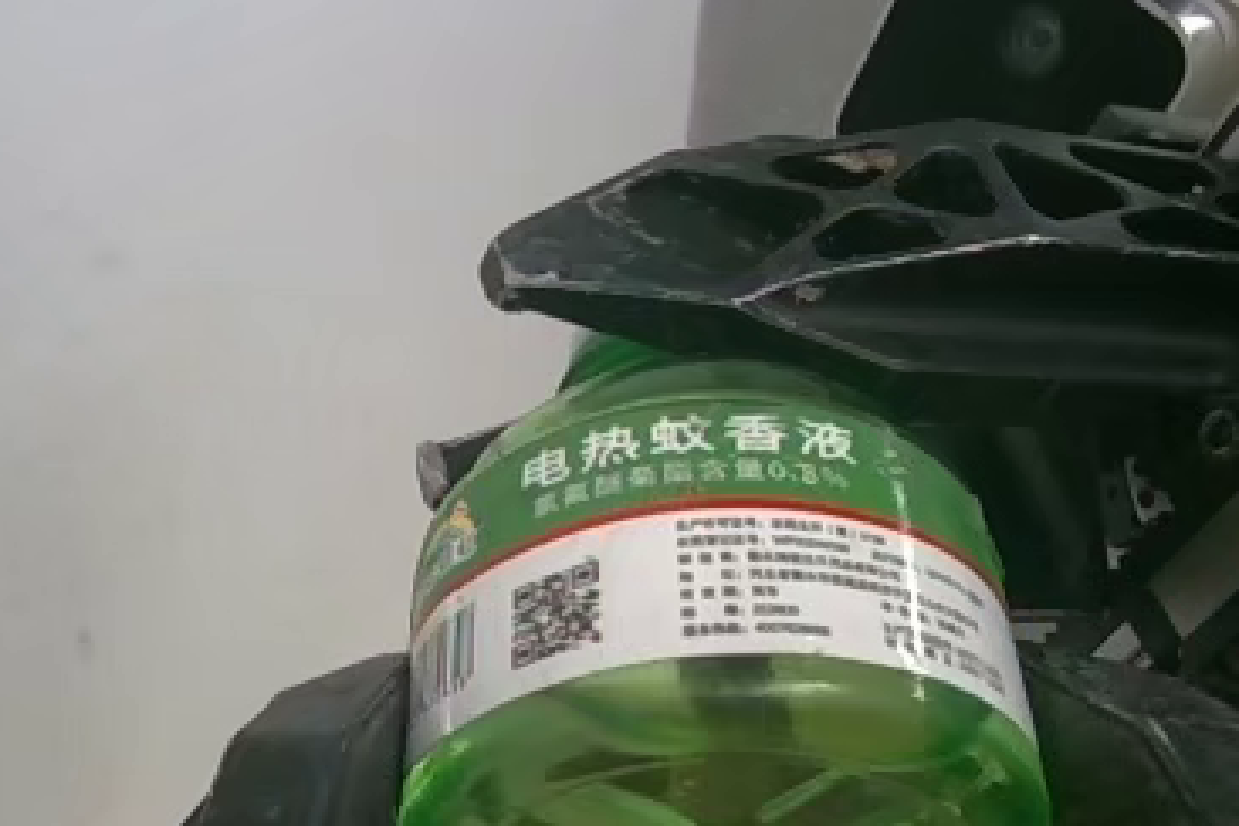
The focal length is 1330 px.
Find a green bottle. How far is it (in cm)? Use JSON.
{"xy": [705, 709], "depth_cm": 7.5}
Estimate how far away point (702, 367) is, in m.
0.093
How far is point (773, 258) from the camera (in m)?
0.092
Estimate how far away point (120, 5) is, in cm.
26.1
